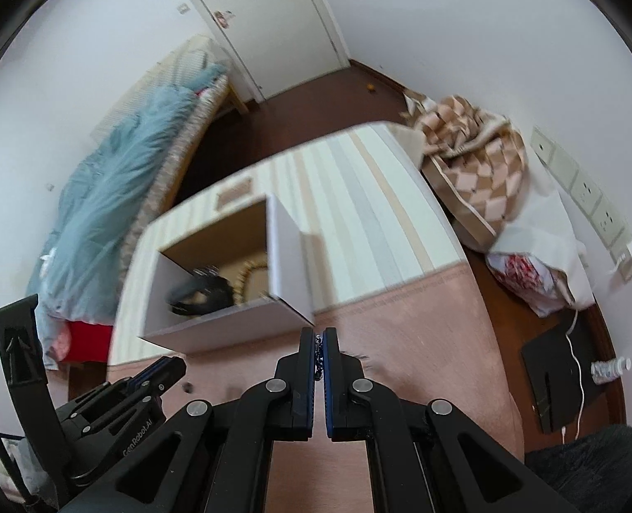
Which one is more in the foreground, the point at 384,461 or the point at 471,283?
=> point at 384,461
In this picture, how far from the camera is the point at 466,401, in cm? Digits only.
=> 14.8
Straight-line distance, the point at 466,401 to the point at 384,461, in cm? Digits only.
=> 16.2
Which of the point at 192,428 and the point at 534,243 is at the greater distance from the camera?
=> point at 534,243
